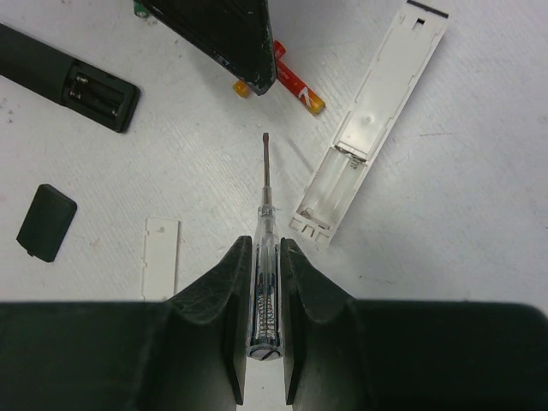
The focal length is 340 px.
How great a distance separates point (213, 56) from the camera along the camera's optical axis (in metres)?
0.157

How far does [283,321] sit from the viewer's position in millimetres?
108

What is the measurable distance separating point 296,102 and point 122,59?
0.459 feet

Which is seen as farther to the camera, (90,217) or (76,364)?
(90,217)

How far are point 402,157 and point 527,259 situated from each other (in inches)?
3.74

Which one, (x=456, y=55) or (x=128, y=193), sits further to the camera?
(x=128, y=193)

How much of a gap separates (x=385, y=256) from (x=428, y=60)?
119 mm

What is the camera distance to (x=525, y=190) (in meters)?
0.198

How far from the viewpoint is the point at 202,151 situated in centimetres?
24.4

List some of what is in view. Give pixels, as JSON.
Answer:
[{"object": "clear-handled metal screwdriver", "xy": [267, 201]}]

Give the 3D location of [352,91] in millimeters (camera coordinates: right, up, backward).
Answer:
(52, 73, -218)

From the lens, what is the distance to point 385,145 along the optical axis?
0.706 ft

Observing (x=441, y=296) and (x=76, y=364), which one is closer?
(x=76, y=364)

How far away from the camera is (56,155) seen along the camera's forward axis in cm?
27.4

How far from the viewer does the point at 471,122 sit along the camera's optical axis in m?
0.203

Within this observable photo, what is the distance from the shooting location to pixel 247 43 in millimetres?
158

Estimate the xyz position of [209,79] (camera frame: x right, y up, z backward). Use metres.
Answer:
(-0.045, 0.089, -0.240)

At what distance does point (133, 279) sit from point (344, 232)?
16.7 centimetres
